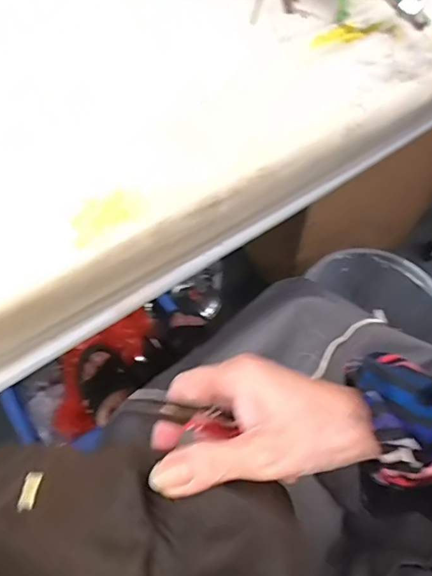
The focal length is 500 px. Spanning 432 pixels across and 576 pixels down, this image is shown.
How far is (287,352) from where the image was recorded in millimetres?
472

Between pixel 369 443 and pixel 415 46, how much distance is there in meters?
0.376

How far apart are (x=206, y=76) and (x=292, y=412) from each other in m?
0.424

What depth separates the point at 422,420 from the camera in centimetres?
25.2

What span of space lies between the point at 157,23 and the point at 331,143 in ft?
0.827

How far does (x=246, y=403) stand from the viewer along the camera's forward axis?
0.258 metres

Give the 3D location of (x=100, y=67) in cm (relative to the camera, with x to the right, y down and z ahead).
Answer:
(-13.9, -26.5, 59.3)

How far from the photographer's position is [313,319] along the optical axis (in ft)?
1.558

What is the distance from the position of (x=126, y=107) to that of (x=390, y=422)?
51.3 cm

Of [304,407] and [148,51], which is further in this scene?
[148,51]

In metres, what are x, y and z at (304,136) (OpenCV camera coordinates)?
(0.094, -0.162, 0.528)

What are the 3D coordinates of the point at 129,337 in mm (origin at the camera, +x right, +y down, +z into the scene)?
(-144, 81, 841)

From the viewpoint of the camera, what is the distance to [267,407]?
25.4 cm

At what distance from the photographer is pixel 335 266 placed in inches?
33.34

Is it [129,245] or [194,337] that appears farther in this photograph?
[194,337]

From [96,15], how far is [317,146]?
31.8cm

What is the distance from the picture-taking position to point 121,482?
24.5 centimetres

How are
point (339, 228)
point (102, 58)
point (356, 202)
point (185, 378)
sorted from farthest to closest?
point (339, 228) → point (356, 202) → point (102, 58) → point (185, 378)

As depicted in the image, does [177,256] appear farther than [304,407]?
Yes

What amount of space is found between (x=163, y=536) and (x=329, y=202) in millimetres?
770

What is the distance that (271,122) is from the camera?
1.782 feet

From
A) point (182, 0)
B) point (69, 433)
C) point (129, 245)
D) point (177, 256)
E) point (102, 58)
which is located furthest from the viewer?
point (69, 433)

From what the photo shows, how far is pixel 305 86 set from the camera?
0.496 meters
